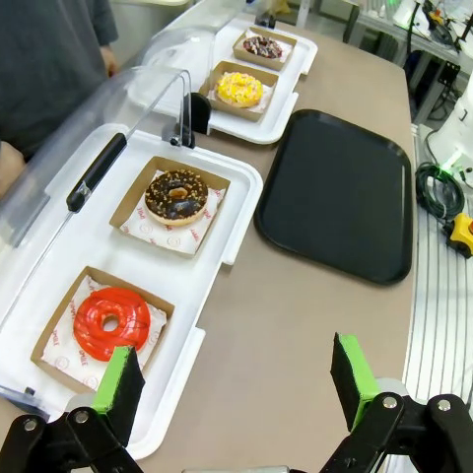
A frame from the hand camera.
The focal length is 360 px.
the chocolate donut at (177, 194) width across: 89mm
closest to lens, the red donut at (120, 304) or the chocolate donut at (177, 194): The red donut
est. distance the yellow-glazed sprinkled donut at (238, 89) to the chocolate donut at (177, 194): 286mm
the red donut at (120, 304) to the black tray at (335, 206) dist: 377mm
